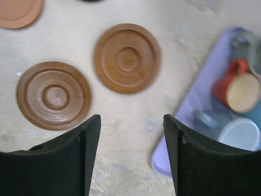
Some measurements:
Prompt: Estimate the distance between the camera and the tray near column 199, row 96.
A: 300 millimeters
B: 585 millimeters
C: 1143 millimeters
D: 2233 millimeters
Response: A: 300 millimeters

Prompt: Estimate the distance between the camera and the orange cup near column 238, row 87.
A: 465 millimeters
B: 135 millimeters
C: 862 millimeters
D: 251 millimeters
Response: D: 251 millimeters

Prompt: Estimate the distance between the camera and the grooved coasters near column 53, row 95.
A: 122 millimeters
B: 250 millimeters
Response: B: 250 millimeters

